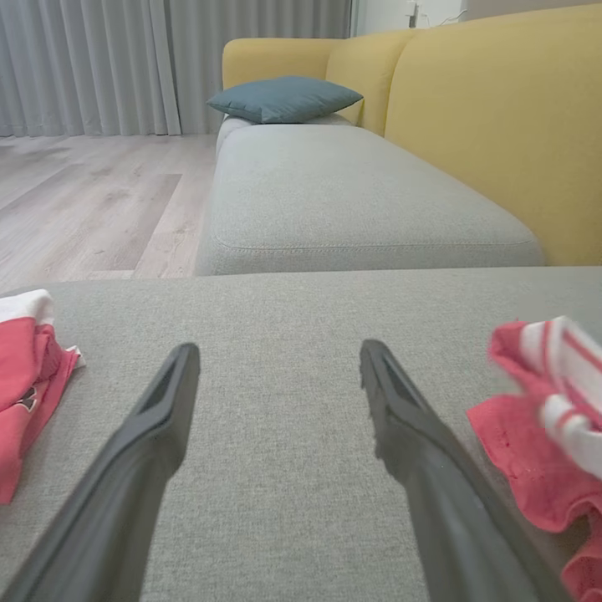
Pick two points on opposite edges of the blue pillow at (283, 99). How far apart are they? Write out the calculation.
True span ≈ 63.2 cm
Opposite edges: (210, 99), (359, 99)
Span in pixels = 359 - 210 = 149 px
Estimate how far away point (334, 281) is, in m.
0.429
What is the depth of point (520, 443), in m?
0.203
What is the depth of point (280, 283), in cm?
42.7
